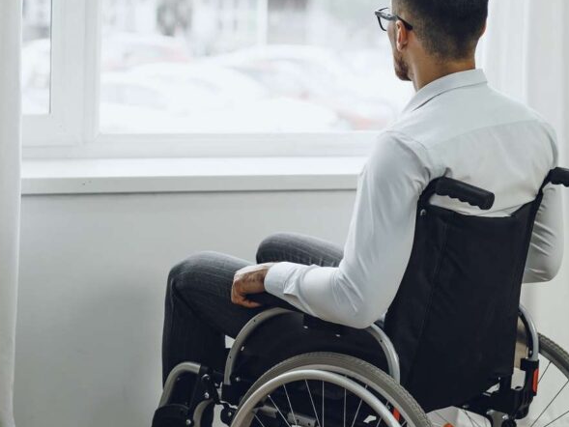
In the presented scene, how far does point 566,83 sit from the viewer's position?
2.61m

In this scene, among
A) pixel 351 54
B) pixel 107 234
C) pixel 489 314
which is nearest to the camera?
pixel 489 314

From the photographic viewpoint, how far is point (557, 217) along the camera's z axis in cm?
207

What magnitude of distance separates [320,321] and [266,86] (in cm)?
113

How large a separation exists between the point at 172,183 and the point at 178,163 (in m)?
0.18

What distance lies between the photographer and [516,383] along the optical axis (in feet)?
9.03

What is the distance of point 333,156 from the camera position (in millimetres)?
2911

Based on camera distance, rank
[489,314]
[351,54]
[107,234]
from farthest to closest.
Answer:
1. [351,54]
2. [107,234]
3. [489,314]

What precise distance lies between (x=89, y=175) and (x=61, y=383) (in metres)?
0.48

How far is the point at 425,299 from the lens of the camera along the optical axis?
1.78 m

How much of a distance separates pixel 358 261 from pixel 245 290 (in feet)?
0.94

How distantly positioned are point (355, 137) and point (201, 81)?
44 cm

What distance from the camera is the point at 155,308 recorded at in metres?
2.54

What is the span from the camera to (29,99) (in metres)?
2.60

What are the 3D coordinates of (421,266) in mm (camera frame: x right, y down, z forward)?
(216, 84, 1766)

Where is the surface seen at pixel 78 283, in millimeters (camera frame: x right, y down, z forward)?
(-464, 158, 2462)

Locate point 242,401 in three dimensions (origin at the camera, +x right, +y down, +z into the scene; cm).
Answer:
(-7, 32, 186)

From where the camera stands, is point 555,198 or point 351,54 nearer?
point 555,198

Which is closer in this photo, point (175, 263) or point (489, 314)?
point (489, 314)

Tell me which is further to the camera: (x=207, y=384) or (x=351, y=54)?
(x=351, y=54)

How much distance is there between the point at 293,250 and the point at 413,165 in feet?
1.77

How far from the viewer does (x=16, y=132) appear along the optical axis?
2.21 m

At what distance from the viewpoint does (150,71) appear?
8.96 feet
